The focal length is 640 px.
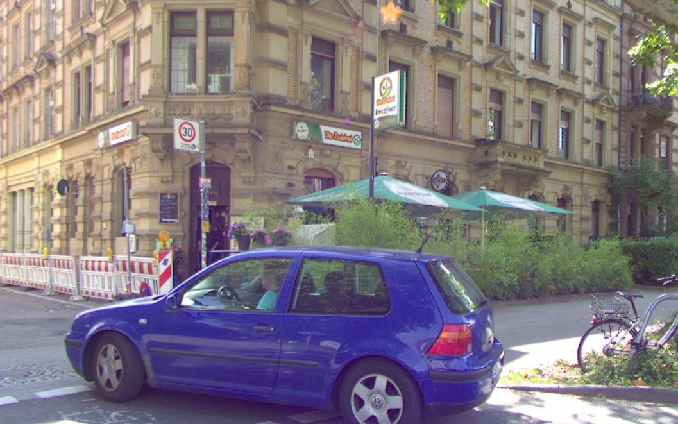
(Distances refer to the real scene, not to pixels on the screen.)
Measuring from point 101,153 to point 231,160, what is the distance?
5.58m

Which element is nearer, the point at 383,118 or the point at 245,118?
the point at 383,118

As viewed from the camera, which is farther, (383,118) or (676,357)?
(383,118)

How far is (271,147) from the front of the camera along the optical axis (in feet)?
58.5

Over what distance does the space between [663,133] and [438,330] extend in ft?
117

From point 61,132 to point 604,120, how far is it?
24.5 m

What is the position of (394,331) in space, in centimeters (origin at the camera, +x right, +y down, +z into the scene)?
(41, 85, 467)

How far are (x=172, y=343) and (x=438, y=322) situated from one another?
2.28m

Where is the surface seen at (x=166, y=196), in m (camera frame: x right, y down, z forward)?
(-4.80, -0.40, 17.65)

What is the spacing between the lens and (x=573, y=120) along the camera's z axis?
29409 mm

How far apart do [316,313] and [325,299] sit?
0.30 metres

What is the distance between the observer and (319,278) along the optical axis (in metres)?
5.34

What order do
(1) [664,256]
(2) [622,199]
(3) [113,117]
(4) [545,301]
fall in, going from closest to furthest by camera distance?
1. (4) [545,301]
2. (3) [113,117]
3. (1) [664,256]
4. (2) [622,199]

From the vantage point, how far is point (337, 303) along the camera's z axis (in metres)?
5.33

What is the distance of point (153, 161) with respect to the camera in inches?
705

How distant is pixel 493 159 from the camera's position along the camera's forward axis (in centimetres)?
2344

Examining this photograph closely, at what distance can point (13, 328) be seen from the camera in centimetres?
1097

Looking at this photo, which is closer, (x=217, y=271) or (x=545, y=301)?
(x=217, y=271)

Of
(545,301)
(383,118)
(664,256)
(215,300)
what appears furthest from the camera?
(664,256)

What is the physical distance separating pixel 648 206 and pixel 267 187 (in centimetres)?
2450

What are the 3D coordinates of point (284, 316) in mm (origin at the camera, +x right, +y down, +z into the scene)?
(-434, 800, 5009)

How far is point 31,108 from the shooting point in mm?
27207

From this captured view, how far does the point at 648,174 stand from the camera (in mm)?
30294
